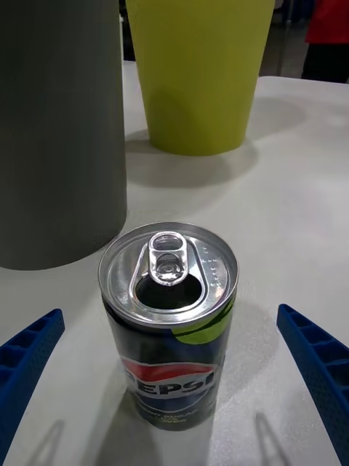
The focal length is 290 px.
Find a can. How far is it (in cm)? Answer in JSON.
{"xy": [169, 306], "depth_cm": 9.9}
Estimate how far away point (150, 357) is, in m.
0.101
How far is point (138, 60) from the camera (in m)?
0.372
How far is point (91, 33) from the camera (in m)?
0.169
